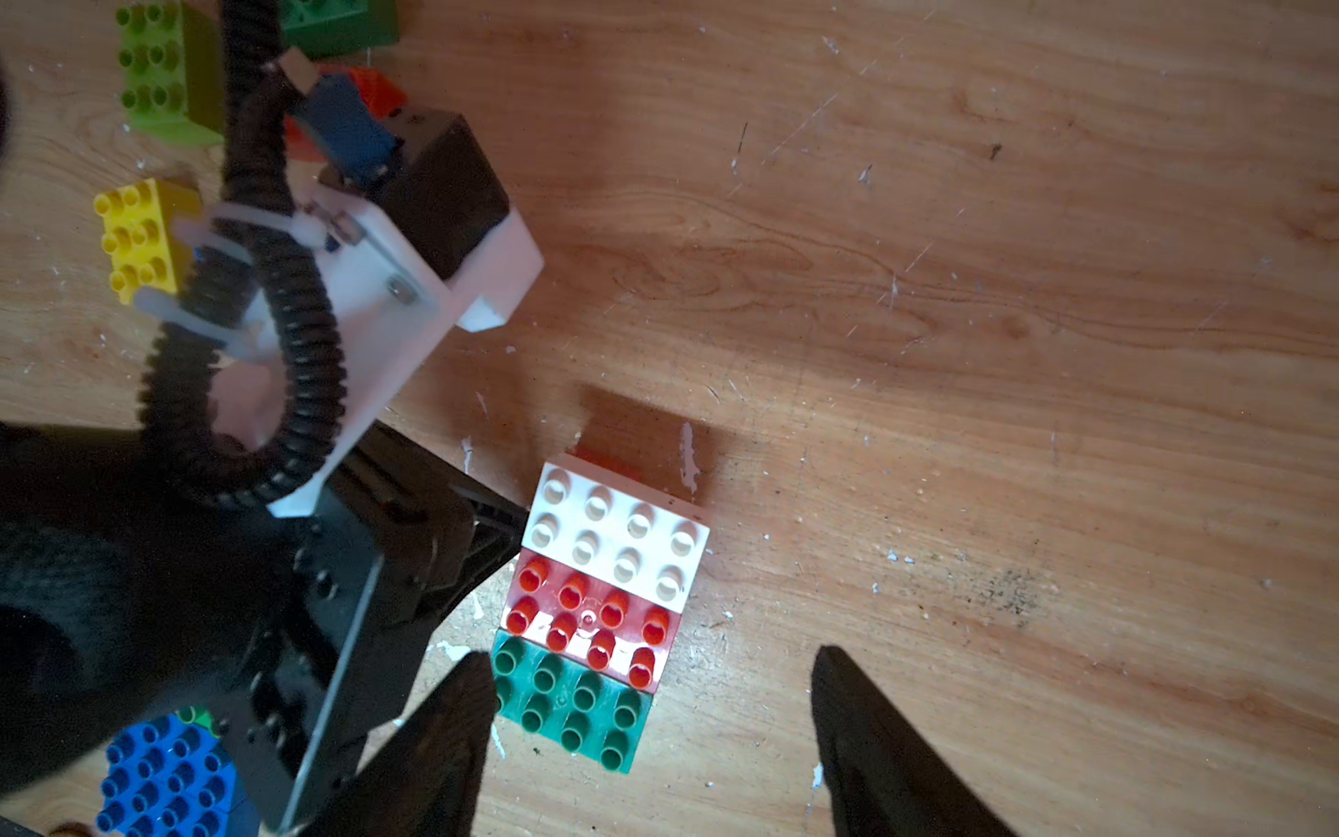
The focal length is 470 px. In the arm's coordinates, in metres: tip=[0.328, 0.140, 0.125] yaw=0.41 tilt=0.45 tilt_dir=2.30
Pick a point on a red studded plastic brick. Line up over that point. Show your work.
Red studded plastic brick: at (574, 614)
Where the gripper would land: (690, 552)
Offset right in the picture ≈ -0.043 m
Offset up in the picture ≈ -0.025 m
Picture right, in the arm's axes = (cos(yaw), sin(yaw)) = (cos(0.41), sin(0.41)) = (0.917, 0.399)
Picture up, in the arm's axes = (-sin(yaw), cos(yaw)) = (-0.399, 0.917)
Move = offset right × picture right + offset up × picture up = -0.043 × (0.917, 0.399) + (-0.025) × (-0.399, 0.917) = (-0.029, -0.040) m
Target = tip + move = (0.328, 0.140) + (-0.029, -0.040) = (0.299, 0.100) m
Distance to move = √((-0.029)² + (-0.040)²) = 0.049 m
Lined up to begin with (within 0.02 m)? 0.049 ≥ 0.02, so no
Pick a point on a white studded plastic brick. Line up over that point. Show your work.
White studded plastic brick: at (602, 524)
Where the gripper would land: (690, 552)
Offset right in the picture ≈ -0.032 m
Offset up in the picture ≈ 0.009 m
Picture right, in the arm's axes = (cos(yaw), sin(yaw)) = (cos(0.41), sin(0.41)) = (0.917, 0.399)
Picture up, in the arm's axes = (-sin(yaw), cos(yaw)) = (-0.399, 0.917)
Move = offset right × picture right + offset up × picture up = -0.032 × (0.917, 0.399) + 0.009 × (-0.399, 0.917) = (-0.033, -0.005) m
Target = tip + move = (0.328, 0.140) + (-0.033, -0.005) = (0.295, 0.135) m
Distance to move = √((-0.033)² + (-0.005)²) = 0.033 m
Lined up to begin with (within 0.02 m)? 0.033 ≥ 0.02, so no
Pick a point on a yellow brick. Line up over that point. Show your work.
Yellow brick: at (137, 210)
Where the gripper would land: (690, 552)
Offset right in the picture ≈ -0.262 m
Offset up in the picture ≈ 0.130 m
Picture right, in the arm's axes = (cos(yaw), sin(yaw)) = (cos(0.41), sin(0.41)) = (0.917, 0.399)
Picture up, in the arm's axes = (-sin(yaw), cos(yaw)) = (-0.399, 0.917)
Move = offset right × picture right + offset up × picture up = -0.262 × (0.917, 0.399) + 0.130 × (-0.399, 0.917) = (-0.292, 0.015) m
Target = tip + move = (0.328, 0.140) + (-0.292, 0.015) = (0.036, 0.155) m
Distance to move = √((-0.292)² + 0.015²) = 0.292 m
Lined up to begin with (within 0.02 m)? 0.292 ≥ 0.02, so no
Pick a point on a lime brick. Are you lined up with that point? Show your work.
Lime brick: at (169, 56)
Where the gripper would land: (690, 552)
Offset right in the picture ≈ -0.232 m
Offset up in the picture ≈ 0.188 m
Picture right, in the arm's axes = (cos(yaw), sin(yaw)) = (cos(0.41), sin(0.41)) = (0.917, 0.399)
Picture up, in the arm's axes = (-sin(yaw), cos(yaw)) = (-0.399, 0.917)
Move = offset right × picture right + offset up × picture up = -0.232 × (0.917, 0.399) + 0.188 × (-0.399, 0.917) = (-0.288, 0.080) m
Target = tip + move = (0.328, 0.140) + (-0.288, 0.080) = (0.040, 0.220) m
Distance to move = √((-0.288)² + 0.080²) = 0.299 m
Lined up (within 0.02 m)? 0.299 ≥ 0.02, so no
